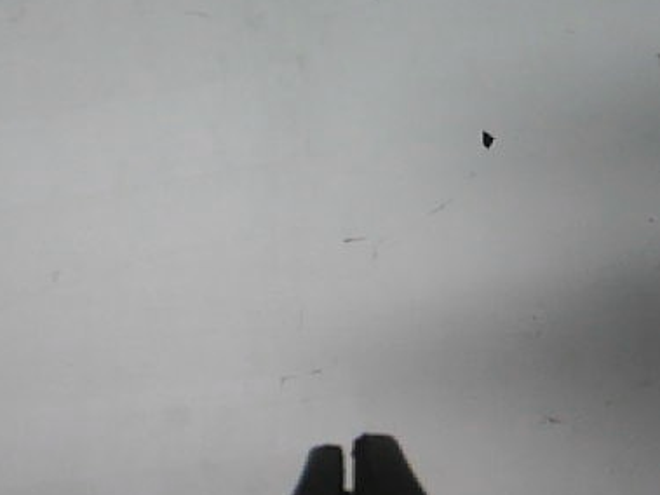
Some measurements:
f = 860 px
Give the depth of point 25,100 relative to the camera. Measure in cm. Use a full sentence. From the viewpoint of this photo, point 25,100 is 30.9cm away.
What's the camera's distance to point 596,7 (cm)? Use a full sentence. Looking through the camera, point 596,7 is about 28.5cm away.
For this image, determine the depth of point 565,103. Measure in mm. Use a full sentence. Point 565,103 sits 289mm from the camera.
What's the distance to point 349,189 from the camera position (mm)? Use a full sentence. From where the picture was taken, point 349,189 is about 300mm away.
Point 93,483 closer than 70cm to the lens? Yes.
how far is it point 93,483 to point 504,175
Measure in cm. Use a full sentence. The actual distance between point 93,483 and point 504,175 is close to 18.7cm.
